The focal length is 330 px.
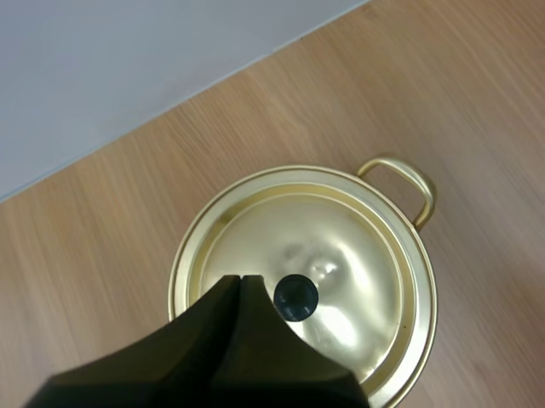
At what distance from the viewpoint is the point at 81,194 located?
1.037 ft

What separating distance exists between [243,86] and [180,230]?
0.487 feet

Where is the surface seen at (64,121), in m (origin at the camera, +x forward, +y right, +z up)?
(0.266, -0.174, 0.067)

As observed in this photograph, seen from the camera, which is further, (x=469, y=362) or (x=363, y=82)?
(x=363, y=82)

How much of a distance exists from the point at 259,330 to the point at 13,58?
0.760 ft

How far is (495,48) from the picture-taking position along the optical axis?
29.5cm

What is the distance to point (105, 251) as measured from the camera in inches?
11.93

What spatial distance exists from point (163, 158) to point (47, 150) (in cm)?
9.8

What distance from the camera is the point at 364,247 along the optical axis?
0.218 meters

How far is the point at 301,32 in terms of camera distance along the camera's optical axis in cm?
31.2

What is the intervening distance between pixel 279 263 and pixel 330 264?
0.033 meters

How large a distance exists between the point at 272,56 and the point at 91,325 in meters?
0.299

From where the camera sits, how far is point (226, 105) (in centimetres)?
31.4

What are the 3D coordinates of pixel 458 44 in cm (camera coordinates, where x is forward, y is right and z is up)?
(29.9, 16.4, 14.5)

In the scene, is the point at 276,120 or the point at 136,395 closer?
the point at 136,395

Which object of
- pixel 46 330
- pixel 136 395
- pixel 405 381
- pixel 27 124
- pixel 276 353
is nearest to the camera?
pixel 136 395

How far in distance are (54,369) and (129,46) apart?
0.280m

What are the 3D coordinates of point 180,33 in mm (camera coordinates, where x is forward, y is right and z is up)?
(244, -73, 127)

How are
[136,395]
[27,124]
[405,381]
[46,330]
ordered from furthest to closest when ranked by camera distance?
[46,330] → [27,124] → [405,381] → [136,395]

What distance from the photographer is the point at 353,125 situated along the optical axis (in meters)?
0.297

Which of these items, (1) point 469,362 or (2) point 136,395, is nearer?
(2) point 136,395

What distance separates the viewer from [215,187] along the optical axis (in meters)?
0.301

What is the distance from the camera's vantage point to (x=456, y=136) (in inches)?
11.20
